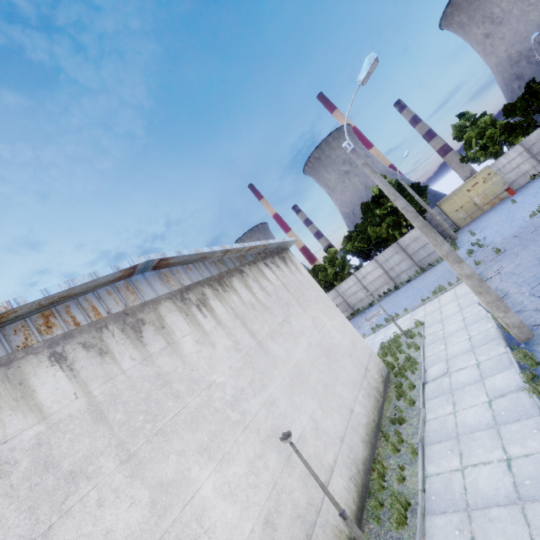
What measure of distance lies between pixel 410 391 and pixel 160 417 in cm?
942

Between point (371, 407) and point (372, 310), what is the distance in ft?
57.6

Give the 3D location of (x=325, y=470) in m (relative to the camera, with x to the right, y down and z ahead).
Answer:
(1.51, 5.48, 7.38)

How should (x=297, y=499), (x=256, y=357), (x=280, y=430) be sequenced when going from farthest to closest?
(x=256, y=357)
(x=280, y=430)
(x=297, y=499)

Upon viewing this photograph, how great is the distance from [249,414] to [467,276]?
821 cm

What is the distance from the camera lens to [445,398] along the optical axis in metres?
8.96

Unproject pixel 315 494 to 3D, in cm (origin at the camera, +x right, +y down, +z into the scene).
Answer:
(116, 563, 679)

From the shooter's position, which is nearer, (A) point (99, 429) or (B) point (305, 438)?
(A) point (99, 429)

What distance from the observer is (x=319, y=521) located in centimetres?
641

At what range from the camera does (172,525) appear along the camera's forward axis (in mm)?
4715

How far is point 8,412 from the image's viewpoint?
14.1 ft

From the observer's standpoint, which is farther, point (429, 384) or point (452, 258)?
point (429, 384)

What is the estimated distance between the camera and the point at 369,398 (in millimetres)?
10680

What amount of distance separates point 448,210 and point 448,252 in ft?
89.7

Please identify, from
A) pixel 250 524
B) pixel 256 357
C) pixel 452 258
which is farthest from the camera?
pixel 452 258

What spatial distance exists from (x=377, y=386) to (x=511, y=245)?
12.9m

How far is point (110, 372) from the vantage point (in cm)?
553

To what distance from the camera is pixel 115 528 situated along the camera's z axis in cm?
426

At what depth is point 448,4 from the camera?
256 ft

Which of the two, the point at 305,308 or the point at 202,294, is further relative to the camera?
the point at 305,308

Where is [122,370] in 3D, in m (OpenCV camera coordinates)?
(-3.11, 2.13, 5.70)

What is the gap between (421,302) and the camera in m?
18.7

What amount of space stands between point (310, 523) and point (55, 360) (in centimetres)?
661
